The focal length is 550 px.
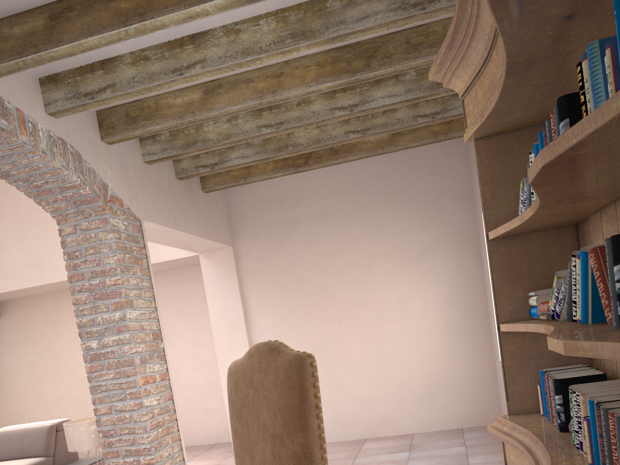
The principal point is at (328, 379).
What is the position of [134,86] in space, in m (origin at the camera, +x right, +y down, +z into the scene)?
(-1.07, -1.62, 3.03)

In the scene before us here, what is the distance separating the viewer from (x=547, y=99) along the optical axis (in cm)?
142

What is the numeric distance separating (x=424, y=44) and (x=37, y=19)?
6.69ft

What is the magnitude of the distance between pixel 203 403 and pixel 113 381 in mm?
3156

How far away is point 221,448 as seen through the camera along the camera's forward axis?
6598 millimetres

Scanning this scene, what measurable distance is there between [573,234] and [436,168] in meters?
4.13

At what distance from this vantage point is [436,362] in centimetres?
564

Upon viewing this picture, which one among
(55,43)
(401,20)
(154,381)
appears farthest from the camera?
(154,381)

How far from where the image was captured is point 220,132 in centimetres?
405

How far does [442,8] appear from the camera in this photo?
270 cm

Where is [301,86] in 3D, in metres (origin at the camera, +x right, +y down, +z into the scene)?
(-0.17, -1.80, 3.38)

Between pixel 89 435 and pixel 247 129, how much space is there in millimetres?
2506

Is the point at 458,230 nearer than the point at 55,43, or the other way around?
the point at 55,43

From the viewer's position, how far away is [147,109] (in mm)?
3588

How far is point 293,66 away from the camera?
337cm

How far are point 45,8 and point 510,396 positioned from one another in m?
2.68

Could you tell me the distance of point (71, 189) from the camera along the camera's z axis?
345 centimetres

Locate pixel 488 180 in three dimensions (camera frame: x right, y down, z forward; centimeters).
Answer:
(49, -61, 167)

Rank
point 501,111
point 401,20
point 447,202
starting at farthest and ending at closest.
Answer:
1. point 447,202
2. point 401,20
3. point 501,111

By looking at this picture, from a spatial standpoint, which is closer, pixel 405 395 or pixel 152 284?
pixel 152 284

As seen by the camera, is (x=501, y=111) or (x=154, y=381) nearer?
(x=501, y=111)

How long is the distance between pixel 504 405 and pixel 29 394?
613 cm

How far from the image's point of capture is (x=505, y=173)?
166 centimetres
